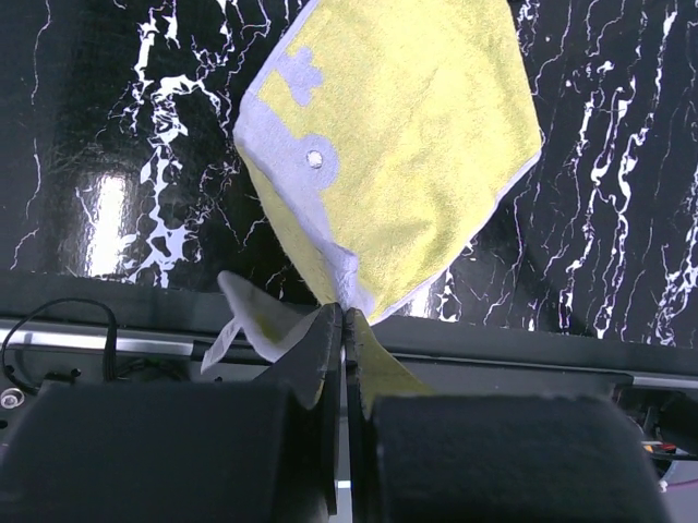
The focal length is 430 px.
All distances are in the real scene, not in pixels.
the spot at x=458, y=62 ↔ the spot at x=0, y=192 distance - 34.9 cm.
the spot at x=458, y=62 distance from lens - 34.5 cm.
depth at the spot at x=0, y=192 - 28.3 cm.
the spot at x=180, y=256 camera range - 32.7 cm.
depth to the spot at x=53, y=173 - 29.2 cm.
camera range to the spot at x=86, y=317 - 31.4 cm.
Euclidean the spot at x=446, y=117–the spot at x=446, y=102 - 1.2 cm.
